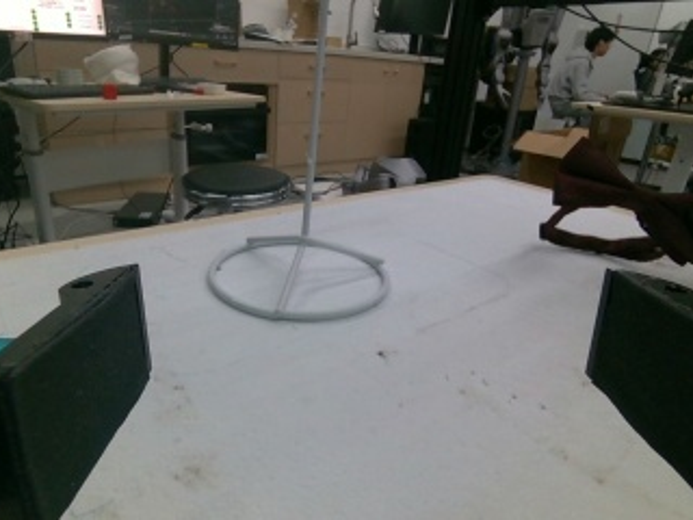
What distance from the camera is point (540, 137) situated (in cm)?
225.1

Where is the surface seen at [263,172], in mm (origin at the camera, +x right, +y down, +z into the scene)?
(-256, -268, 1423)

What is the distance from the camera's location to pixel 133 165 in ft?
5.990

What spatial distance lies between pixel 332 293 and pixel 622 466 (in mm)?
198

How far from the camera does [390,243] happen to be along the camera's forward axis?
1.462ft

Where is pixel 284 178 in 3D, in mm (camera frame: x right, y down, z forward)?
(-183, -238, 1371)

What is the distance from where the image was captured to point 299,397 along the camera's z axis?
0.237 m

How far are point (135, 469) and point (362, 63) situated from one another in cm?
320.5

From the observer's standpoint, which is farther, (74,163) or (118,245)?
(74,163)

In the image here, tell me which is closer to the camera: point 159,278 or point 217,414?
point 217,414

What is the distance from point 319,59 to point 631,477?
0.289 m

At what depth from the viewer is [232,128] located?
259.1 centimetres

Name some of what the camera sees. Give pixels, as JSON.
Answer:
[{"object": "bow tie", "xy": [631, 200]}, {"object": "white wire rack", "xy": [302, 280]}]

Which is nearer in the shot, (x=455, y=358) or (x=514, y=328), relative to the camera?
(x=455, y=358)

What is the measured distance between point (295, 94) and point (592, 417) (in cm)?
285.4

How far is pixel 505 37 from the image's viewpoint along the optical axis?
327.9 cm

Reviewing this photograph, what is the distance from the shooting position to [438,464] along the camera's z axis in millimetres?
207

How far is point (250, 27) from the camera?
271.9 centimetres
